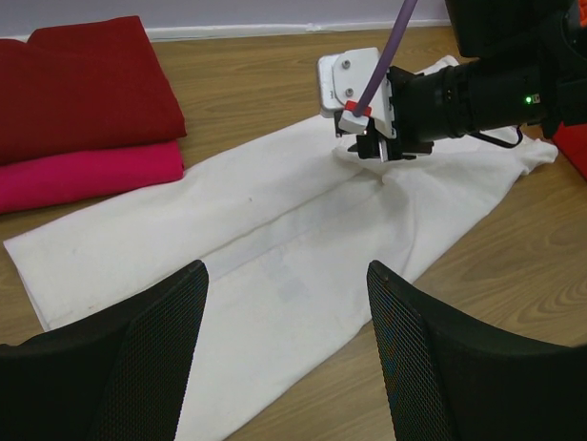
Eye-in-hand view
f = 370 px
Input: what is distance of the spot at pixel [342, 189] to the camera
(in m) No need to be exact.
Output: 0.46 m
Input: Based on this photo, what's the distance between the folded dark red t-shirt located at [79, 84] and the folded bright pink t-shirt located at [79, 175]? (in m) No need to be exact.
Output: 0.11 m
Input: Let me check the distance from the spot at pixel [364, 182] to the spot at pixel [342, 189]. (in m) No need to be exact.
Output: 0.03 m
